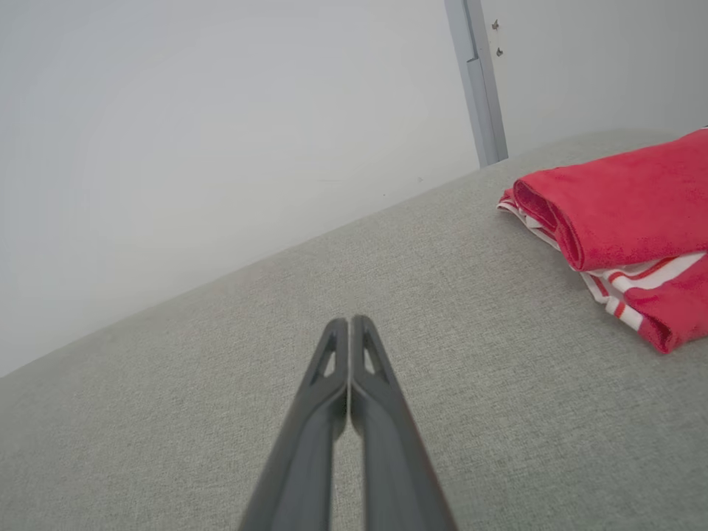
Does the spot at (647, 219) fall at a range of less than 50 centimeters from the camera? yep
please estimate depth for the spot at (372, 202)
Report lengths in cm. 66.0 centimeters
Give the depth of the spot at (77, 493) relative to the camera. Report lengths in cm. 25.9 centimeters
